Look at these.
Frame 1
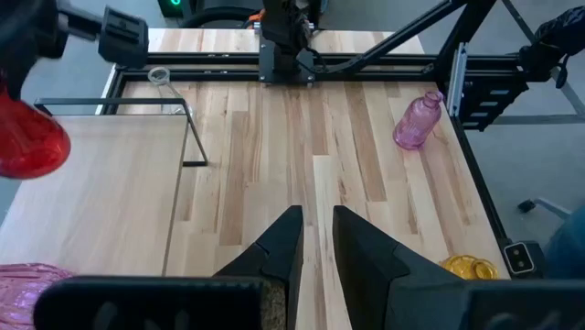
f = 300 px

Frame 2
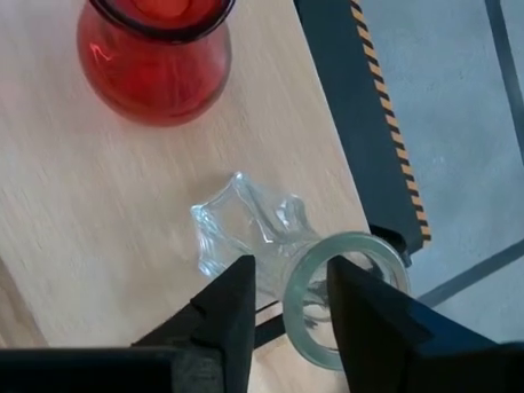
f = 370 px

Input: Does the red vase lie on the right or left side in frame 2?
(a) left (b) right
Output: a
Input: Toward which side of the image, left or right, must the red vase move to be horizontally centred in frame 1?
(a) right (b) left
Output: a
